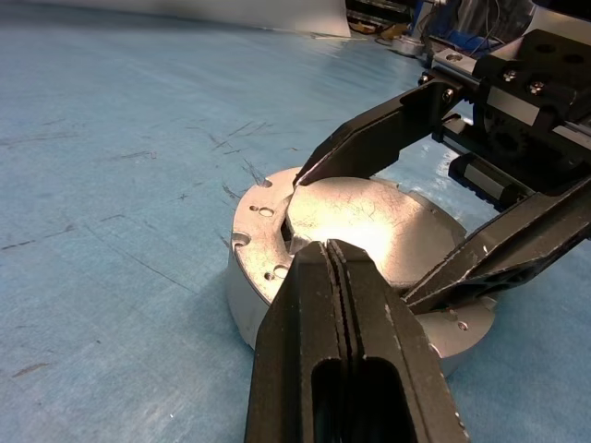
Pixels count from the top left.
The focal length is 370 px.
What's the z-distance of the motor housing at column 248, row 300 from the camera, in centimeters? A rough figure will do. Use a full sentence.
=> The camera sees the motor housing at column 248, row 300 at a depth of 11 centimeters.
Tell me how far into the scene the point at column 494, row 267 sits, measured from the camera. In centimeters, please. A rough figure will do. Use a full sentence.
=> The estimated depth of the point at column 494, row 267 from the camera is 10 centimeters.
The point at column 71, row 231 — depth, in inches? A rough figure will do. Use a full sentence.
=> Along the camera's viewing axis, the point at column 71, row 231 is 6 inches out.
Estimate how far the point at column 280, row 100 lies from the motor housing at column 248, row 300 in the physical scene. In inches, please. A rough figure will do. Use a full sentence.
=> The actual distance between the motor housing at column 248, row 300 and the point at column 280, row 100 is close to 12 inches.
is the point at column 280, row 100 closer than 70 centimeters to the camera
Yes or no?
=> Yes.
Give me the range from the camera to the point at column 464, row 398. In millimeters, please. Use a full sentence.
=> In this image, the depth of the point at column 464, row 398 is roughly 126 millimeters.
